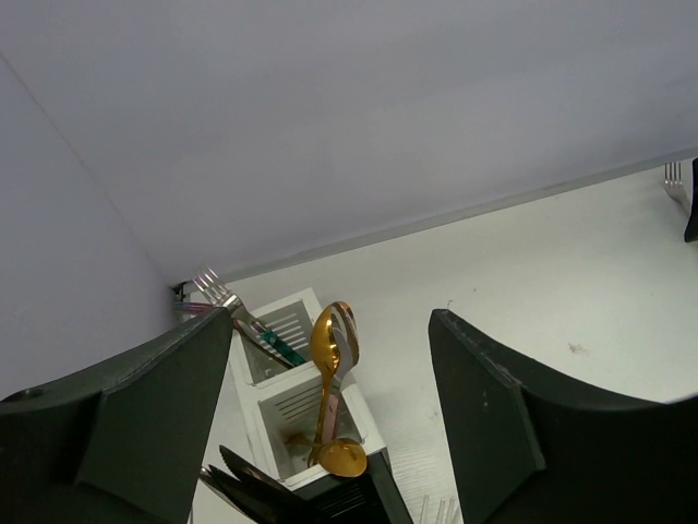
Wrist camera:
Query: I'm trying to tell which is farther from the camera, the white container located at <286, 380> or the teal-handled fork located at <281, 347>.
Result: In terms of distance to the camera, between the white container located at <286, 380> and the teal-handled fork located at <281, 347> the larger belongs to the teal-handled fork.
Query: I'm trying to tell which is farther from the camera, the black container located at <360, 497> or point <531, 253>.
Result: In terms of distance to the camera, between the black container located at <360, 497> and point <531, 253> the larger belongs to point <531, 253>.
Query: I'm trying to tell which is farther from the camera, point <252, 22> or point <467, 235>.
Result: In terms of distance to the camera, between point <252, 22> and point <467, 235> the larger belongs to point <467, 235>.
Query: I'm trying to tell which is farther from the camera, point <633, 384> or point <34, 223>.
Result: In terms of distance to the camera, between point <633, 384> and point <34, 223> the larger belongs to point <633, 384>.
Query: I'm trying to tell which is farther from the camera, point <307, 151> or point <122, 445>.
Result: In terms of distance to the camera, between point <307, 151> and point <122, 445> the larger belongs to point <307, 151>.
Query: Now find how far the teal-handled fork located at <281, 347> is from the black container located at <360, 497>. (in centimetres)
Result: The distance separating the black container located at <360, 497> and the teal-handled fork located at <281, 347> is roughly 17.1 cm.
